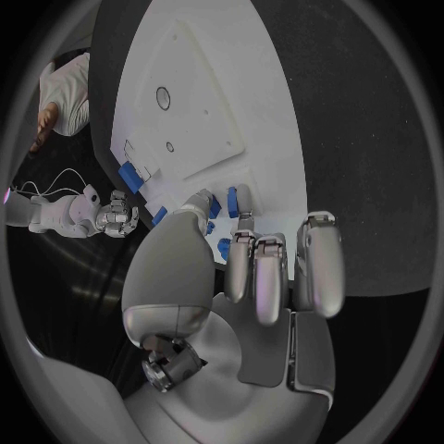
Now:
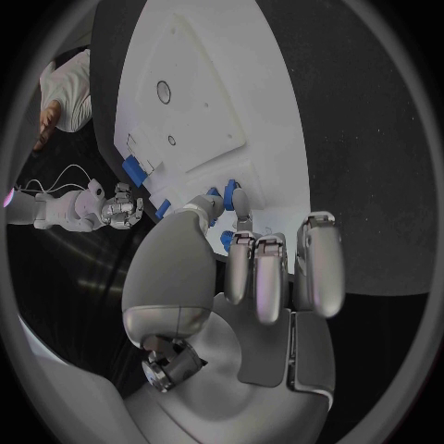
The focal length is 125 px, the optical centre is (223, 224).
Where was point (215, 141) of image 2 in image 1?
[214, 149]
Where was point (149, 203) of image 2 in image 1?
[145, 211]
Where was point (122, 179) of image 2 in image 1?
[118, 186]
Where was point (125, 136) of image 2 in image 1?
[122, 142]
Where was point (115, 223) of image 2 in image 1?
[109, 231]
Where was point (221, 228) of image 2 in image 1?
[218, 236]
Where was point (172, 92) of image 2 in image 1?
[171, 99]
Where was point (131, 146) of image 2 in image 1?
[129, 152]
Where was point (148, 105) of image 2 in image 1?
[147, 111]
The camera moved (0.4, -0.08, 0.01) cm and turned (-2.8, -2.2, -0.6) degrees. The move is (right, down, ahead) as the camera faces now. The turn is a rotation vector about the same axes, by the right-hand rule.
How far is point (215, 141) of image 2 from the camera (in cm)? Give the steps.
Match in image 1: (214, 149)
Lens distortion: too large to triangulate
Depth: about 11.3 cm
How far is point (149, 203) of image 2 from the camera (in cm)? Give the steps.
Match in image 1: (145, 211)
Lens distortion: too large to triangulate
Depth: about 42.3 cm
